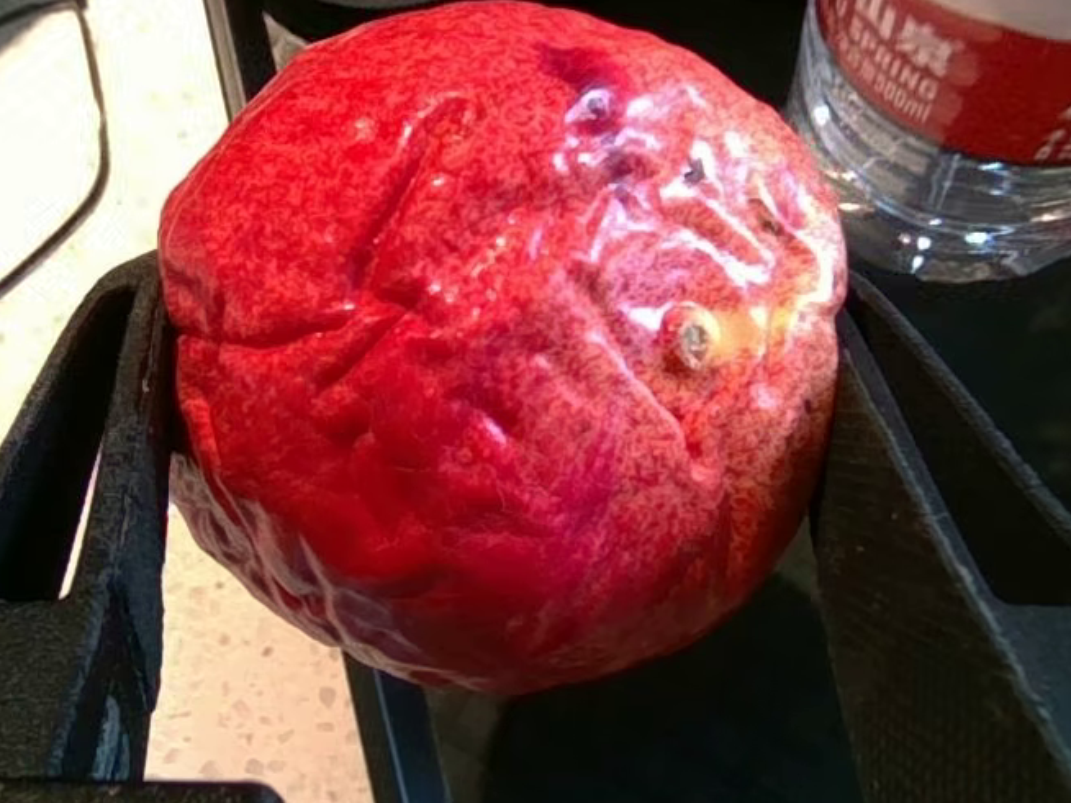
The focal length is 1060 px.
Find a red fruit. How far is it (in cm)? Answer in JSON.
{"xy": [503, 238], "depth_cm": 8.4}
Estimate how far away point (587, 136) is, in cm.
8.9
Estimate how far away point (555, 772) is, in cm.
20.9
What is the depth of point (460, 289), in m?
0.083
